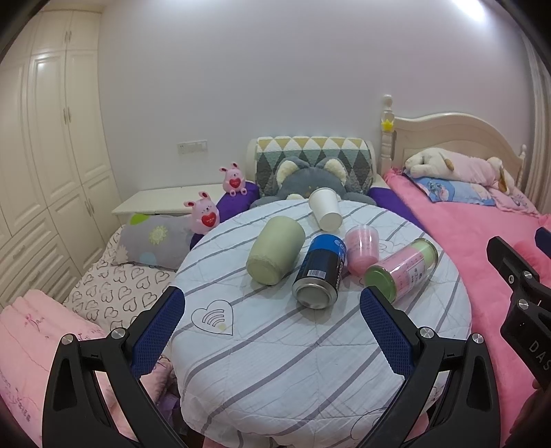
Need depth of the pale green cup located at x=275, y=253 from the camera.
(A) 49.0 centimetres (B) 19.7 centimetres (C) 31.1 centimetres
(C) 31.1 centimetres
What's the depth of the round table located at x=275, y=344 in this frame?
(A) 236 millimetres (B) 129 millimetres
(A) 236 millimetres
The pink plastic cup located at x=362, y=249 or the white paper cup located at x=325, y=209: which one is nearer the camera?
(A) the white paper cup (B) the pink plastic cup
(B) the pink plastic cup
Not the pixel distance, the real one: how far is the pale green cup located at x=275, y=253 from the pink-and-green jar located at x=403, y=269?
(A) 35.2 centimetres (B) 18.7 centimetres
(B) 18.7 centimetres
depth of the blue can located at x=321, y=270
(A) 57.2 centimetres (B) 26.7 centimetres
(B) 26.7 centimetres
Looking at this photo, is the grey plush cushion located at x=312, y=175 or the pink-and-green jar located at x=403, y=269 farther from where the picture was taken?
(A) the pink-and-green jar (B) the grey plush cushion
(B) the grey plush cushion
